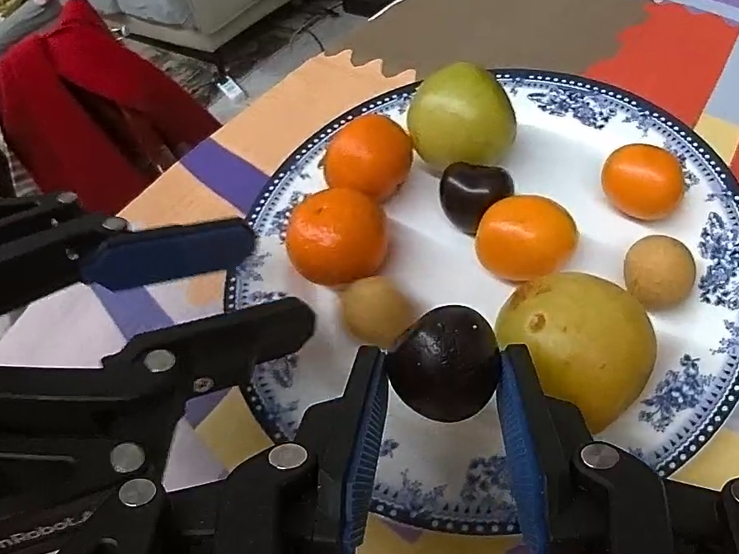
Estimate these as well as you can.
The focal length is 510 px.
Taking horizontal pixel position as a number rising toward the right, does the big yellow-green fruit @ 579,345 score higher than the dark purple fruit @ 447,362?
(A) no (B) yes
(B)
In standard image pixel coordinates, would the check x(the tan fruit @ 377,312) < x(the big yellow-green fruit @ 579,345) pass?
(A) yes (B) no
(A)
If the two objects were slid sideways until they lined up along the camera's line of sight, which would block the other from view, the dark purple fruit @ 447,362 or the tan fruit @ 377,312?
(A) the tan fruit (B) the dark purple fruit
(B)
